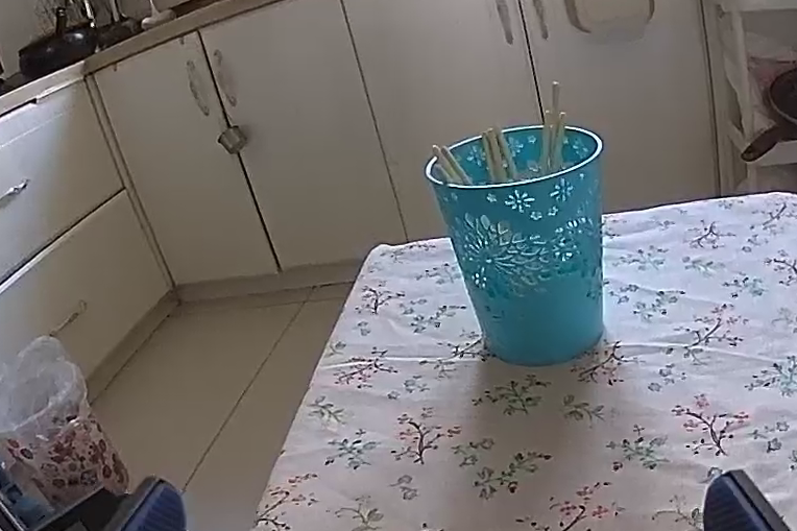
Sliding the teal perforated cup straight sideways out of the frame, which way is the shorter trip, right or left?
Right

Splitting the image down the middle, would the left piece hold more or less of the teal perforated cup than the right piece?
Less

